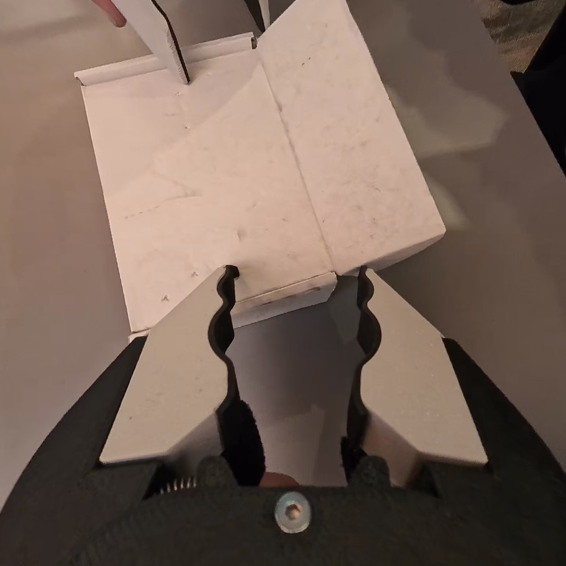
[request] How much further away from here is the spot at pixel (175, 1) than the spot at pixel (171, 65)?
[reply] Approximately 0.094 metres
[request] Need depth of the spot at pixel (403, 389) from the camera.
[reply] Approximately 0.072 metres
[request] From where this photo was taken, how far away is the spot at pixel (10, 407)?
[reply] Approximately 0.188 metres
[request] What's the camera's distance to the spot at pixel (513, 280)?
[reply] Approximately 0.198 metres
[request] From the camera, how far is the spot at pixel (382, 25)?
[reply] Approximately 0.255 metres
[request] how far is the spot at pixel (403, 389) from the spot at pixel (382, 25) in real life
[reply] Approximately 0.300 metres
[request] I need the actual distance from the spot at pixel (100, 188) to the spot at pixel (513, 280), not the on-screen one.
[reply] Approximately 0.292 metres
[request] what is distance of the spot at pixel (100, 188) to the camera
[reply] Approximately 0.226 metres
